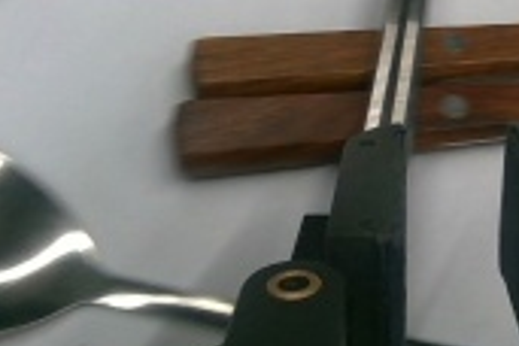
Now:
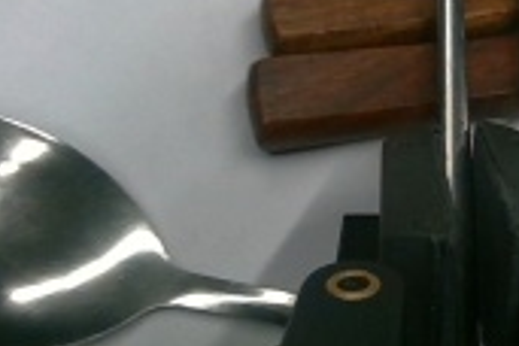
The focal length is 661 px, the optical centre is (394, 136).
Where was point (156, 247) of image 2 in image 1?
[86, 253]
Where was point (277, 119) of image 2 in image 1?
[196, 151]
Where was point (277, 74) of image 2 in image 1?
[199, 113]
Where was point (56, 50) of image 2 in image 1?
[10, 87]
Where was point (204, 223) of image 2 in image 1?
[129, 235]
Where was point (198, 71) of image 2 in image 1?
[133, 109]
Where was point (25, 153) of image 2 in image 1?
out of view
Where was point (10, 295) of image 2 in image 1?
out of view
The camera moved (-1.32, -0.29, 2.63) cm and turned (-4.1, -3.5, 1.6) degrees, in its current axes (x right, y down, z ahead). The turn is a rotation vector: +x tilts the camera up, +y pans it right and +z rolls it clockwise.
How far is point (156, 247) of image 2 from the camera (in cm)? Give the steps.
Same point in image 1: (86, 253)
Lens distortion: small
With the camera's turn undone = (86, 253) rotated by (4.1, 3.5, -1.6) degrees = (139, 210)
Disparity in y = 210 - 247 = -37 px
Pixels from centre = 210 - 136 = 74 px
Depth = (focal length · move down - pixels from centre · move ahead) / disparity = (661 · (-0.29) - 74 · 2.63) / (-37) = (-191.69 - 194.62) / (-37) = -386.31 / (-37) = 10.4 cm
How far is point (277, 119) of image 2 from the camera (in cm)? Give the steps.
Same point in image 1: (196, 151)
Lens distortion: small
With the camera's turn undone = (196, 151) rotated by (4.1, 3.5, -1.6) degrees = (239, 109)
Disparity in x = 239 - 277 = -38 px
Pixels from centre = 239 - 394 = -155 px
Depth = (focal length · move right - pixels from centre · move ahead) / disparity = (661 · (-1.32) - (-155) · 2.63) / (-38) = (-872.52 - (-407.65)) / (-38) = -464.87 / (-38) = 12.2 cm
